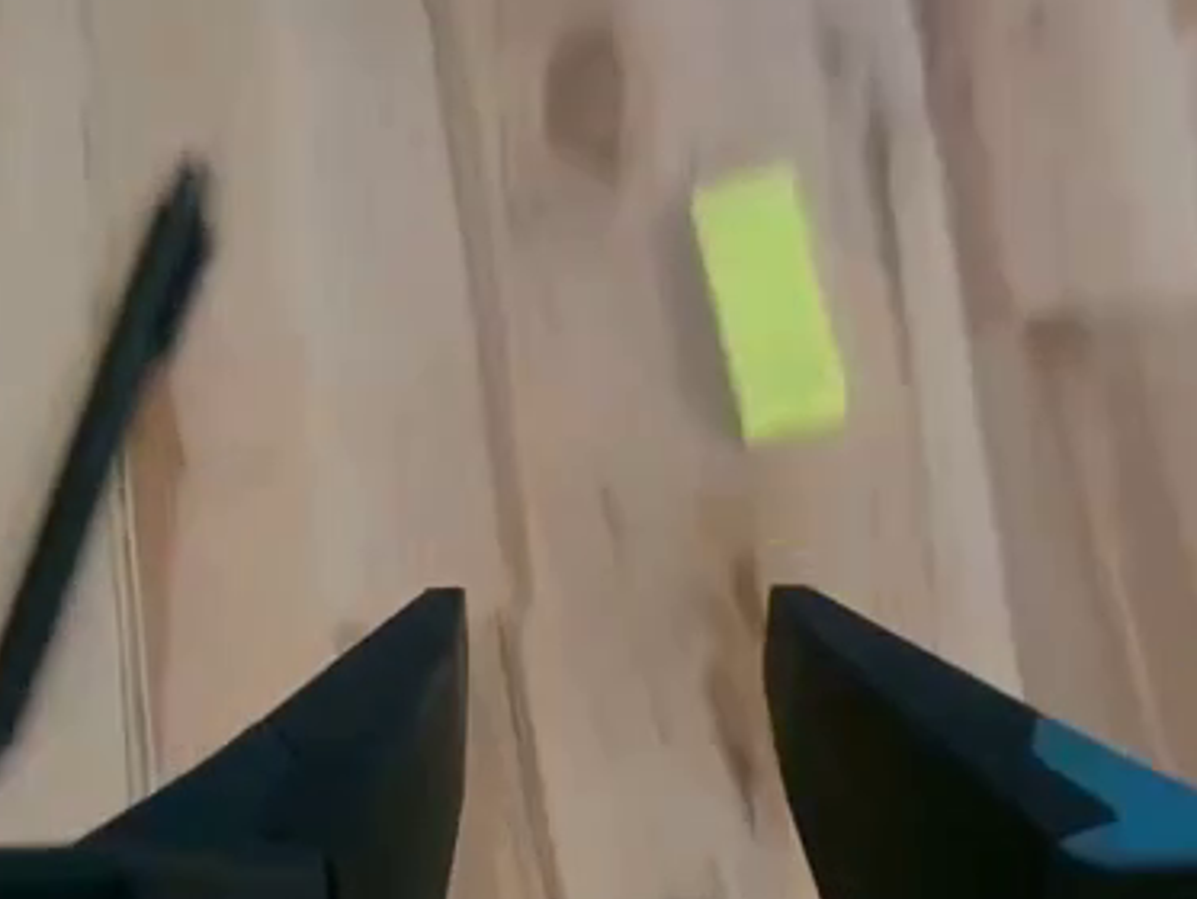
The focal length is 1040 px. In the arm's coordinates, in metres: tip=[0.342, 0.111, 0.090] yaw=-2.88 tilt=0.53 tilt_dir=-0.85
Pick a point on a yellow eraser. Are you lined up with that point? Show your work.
Yellow eraser: pixel (749, 213)
Spot straight below the gripper: (707, 601)
Offset right in the image ≈ 0.009 m
Offset up in the image ≈ 0.073 m
Image right, in the arm's axes = (cos(yaw), sin(yaw)) = (cos(-2.88), sin(-2.88)) = (-0.966, -0.259)
Image up, in the arm's axes = (-sin(yaw), cos(yaw)) = (0.259, -0.966)
Move = offset right × image right + offset up × image up = 0.009 × (-0.966, -0.259) + 0.073 × (0.259, -0.966) = (0.010, -0.073) m
New position = tip + move = (0.342, 0.111) + (0.010, -0.073) = (0.352, 0.038) m
Length of the move = √(0.010² + (-0.073)²) = 0.074 m
Lined up (within 0.02 m)? 0.074 ≥ 0.02, so no
